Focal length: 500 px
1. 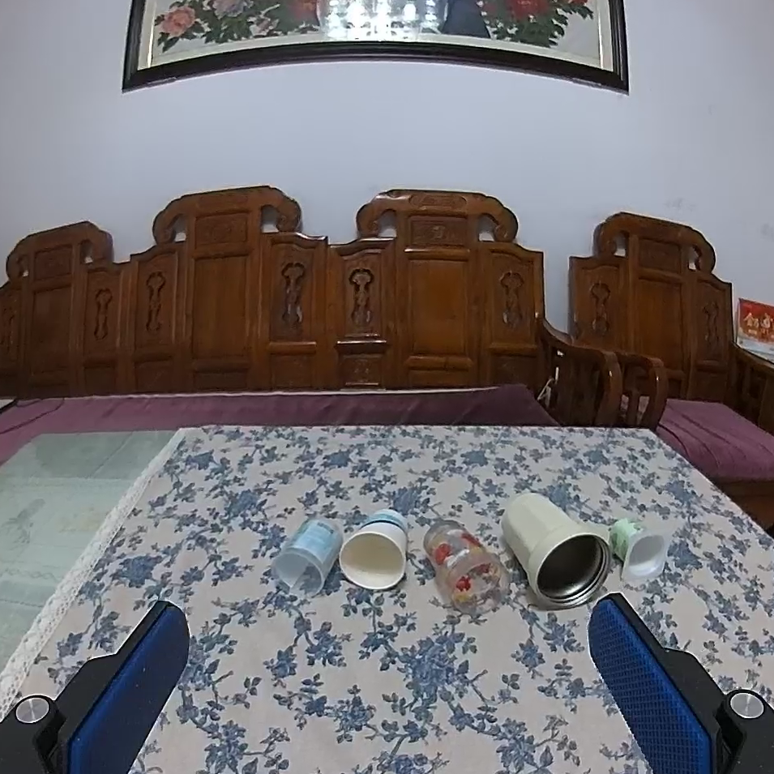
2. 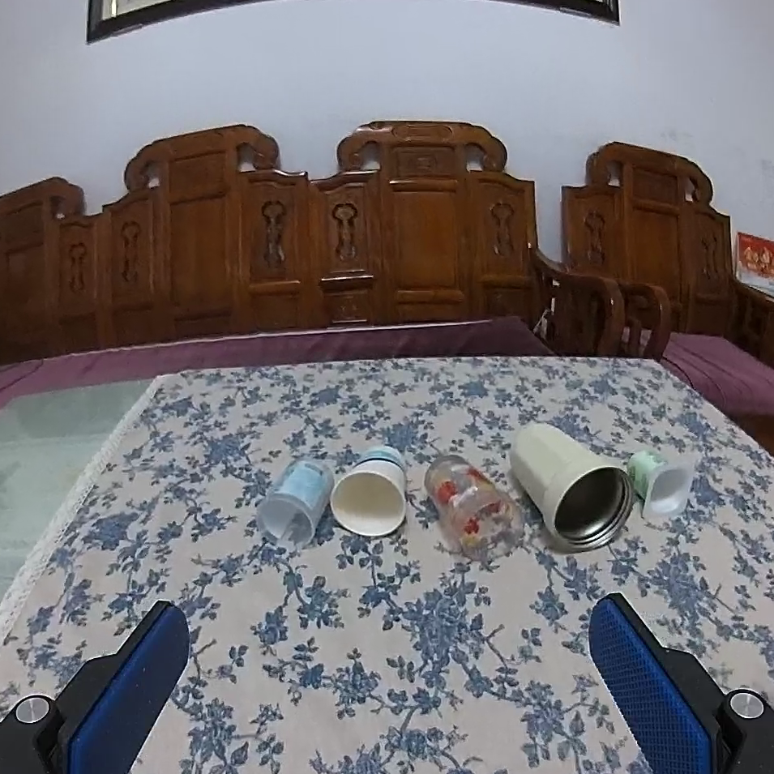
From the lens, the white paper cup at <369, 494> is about 46.8 cm away.
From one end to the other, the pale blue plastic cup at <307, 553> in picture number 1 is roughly 8.7 cm.
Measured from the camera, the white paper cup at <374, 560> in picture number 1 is 52.7 cm away.
